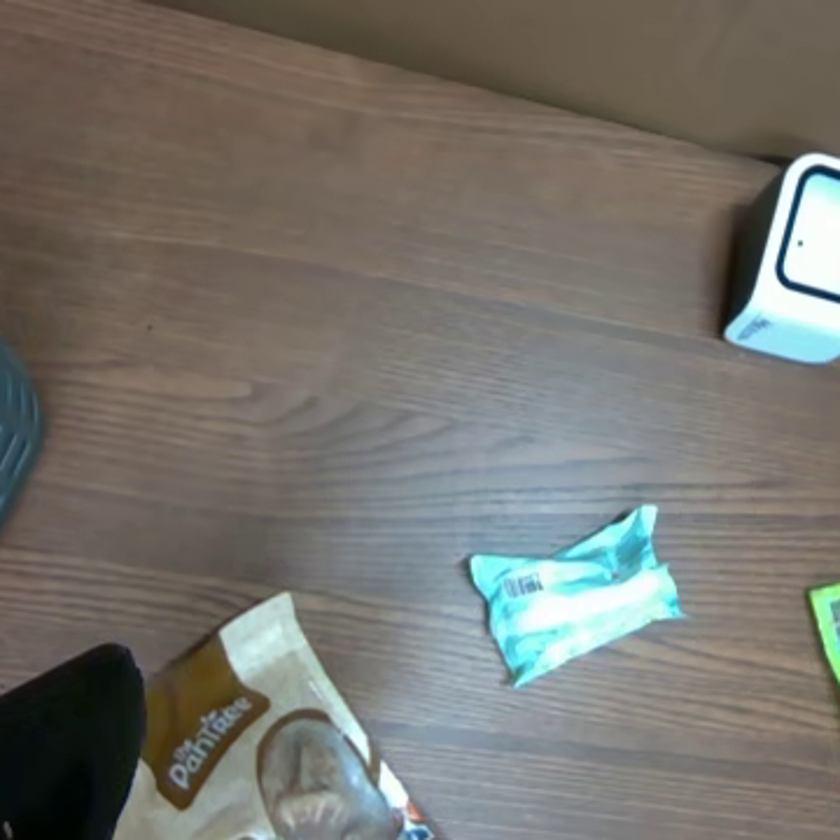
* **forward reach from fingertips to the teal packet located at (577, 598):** 32.0 cm.
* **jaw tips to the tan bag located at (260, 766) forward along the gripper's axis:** 21.1 cm.
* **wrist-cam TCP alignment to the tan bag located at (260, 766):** Left: 14.7 cm, down: 27.1 cm.
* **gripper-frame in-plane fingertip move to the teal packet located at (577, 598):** Right: 2.8 cm, down: 24.5 cm.
